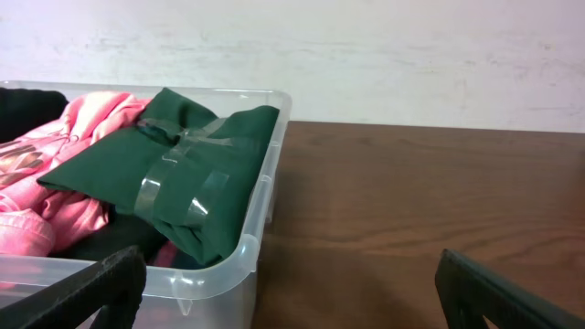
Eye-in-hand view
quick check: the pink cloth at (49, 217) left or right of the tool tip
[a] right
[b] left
[b] left
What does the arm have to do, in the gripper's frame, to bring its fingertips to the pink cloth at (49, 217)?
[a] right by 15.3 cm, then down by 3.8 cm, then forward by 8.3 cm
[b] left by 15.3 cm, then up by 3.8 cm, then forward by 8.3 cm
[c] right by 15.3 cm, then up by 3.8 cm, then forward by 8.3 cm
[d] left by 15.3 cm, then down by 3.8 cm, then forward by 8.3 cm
[d] left by 15.3 cm, then down by 3.8 cm, then forward by 8.3 cm
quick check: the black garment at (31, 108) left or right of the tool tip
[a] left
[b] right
[a] left
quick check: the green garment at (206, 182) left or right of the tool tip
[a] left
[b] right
[a] left
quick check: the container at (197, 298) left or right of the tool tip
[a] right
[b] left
[b] left
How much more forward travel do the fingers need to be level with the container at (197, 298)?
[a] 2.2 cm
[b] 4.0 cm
[a] 2.2 cm
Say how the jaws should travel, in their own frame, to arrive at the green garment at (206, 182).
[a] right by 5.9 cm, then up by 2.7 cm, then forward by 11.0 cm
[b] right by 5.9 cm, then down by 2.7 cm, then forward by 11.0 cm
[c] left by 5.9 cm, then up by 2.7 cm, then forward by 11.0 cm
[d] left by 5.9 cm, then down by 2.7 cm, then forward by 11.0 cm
[d] left by 5.9 cm, then down by 2.7 cm, then forward by 11.0 cm
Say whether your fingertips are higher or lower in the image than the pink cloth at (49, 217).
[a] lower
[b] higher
[a] lower
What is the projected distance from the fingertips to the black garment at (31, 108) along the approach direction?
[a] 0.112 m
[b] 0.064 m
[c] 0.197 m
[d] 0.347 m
[c] 0.197 m
